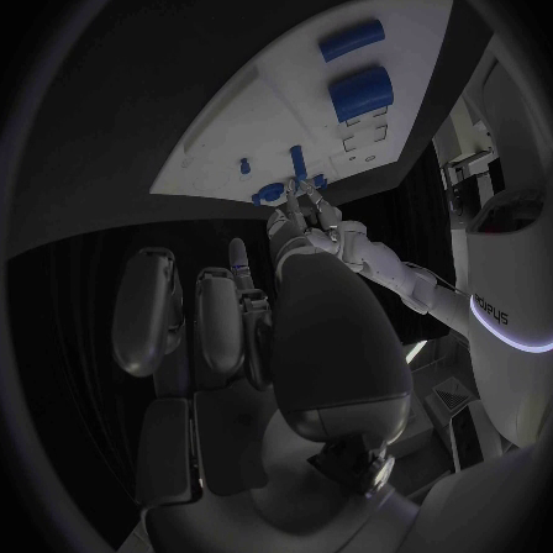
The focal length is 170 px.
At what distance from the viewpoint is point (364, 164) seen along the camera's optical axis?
316 millimetres

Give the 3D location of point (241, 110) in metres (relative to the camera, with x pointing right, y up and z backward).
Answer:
(-0.032, 0.121, -0.119)

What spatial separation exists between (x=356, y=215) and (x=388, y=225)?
28.9 centimetres

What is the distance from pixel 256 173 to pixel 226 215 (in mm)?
230

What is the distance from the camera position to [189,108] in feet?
0.373

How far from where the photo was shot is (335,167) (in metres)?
0.310

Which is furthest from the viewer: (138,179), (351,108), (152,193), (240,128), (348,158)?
(348,158)

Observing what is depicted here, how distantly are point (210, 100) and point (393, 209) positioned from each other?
58.24 inches

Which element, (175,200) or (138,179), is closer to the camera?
(138,179)

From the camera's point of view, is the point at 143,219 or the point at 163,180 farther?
the point at 143,219

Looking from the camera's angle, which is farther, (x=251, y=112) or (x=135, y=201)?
(x=135, y=201)

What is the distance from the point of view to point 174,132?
133mm

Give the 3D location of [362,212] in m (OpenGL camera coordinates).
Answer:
(0.702, 0.417, -1.209)

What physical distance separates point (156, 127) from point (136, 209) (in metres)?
0.182

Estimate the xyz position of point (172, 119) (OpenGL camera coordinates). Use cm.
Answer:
(-10.4, 12.5, -11.6)

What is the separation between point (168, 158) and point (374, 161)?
0.399 m

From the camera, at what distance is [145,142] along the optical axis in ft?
0.404

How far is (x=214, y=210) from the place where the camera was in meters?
0.400

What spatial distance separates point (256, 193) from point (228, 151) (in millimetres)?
203

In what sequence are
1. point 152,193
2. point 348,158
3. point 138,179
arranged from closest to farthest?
point 138,179 < point 152,193 < point 348,158

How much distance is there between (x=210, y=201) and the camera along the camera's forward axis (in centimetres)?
34.3

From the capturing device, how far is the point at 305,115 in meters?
0.159

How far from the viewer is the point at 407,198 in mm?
1067
